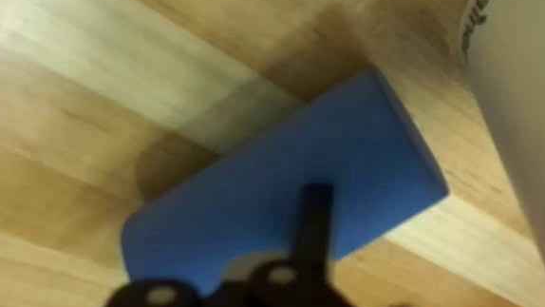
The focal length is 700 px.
[INFO] distance between the spot at (123, 132) and the blue block @ (334, 136): 6 cm.
[INFO] the blue block @ (334, 136) distance to camera: 15 cm.
[INFO] the spot at (465, 26) distance to camera: 17 cm.
[INFO] viewer distance to the spot at (123, 132): 19 cm.
